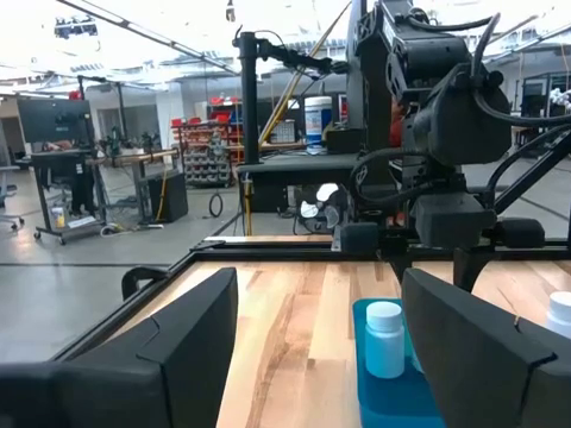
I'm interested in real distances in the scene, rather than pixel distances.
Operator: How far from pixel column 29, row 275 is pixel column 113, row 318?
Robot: ~2870 mm.
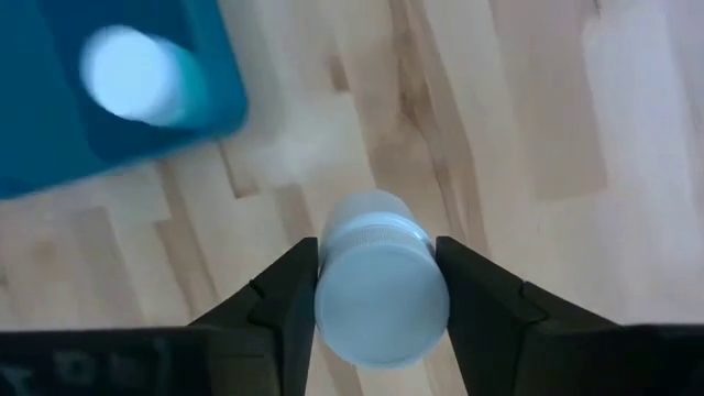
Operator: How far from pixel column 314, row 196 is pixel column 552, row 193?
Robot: ~143 mm.
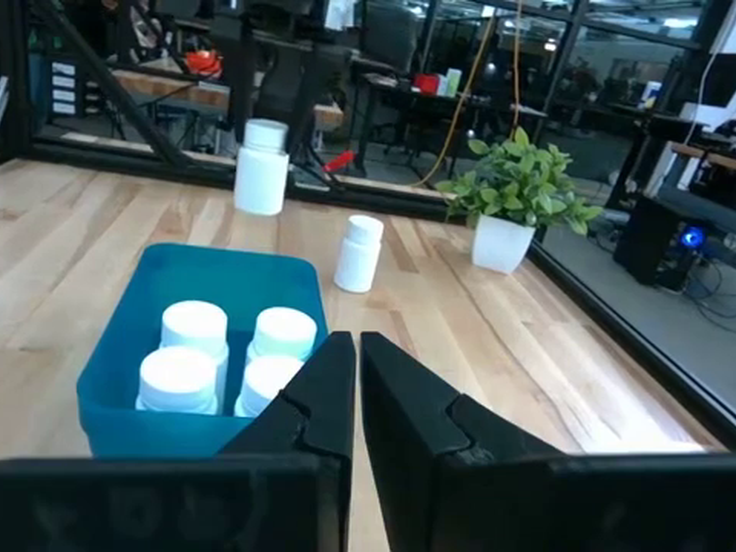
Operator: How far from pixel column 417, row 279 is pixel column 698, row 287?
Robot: ~3514 mm.
